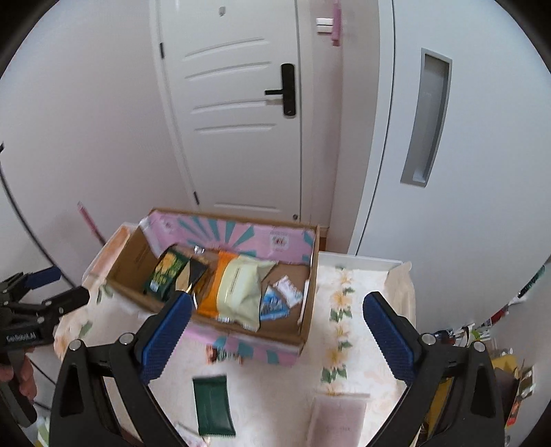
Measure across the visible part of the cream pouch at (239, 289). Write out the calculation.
True size ~ 6.3 cm
Opposite edges: (220, 284), (261, 295)
Size in the image = sqrt((261 - 220)**2 + (295 - 284)**2) = 42 px
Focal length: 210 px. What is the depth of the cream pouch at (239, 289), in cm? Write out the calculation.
Distance from the camera = focal length * true size / size in the image = 210 * 6.3 / 42 = 31.5 cm
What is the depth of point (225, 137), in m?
1.071
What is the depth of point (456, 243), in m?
0.300
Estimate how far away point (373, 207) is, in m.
0.300
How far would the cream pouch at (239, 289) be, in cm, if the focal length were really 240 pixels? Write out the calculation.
Distance from the camera = focal length * true size / size in the image = 240 * 6.3 / 42 = 36.0 cm
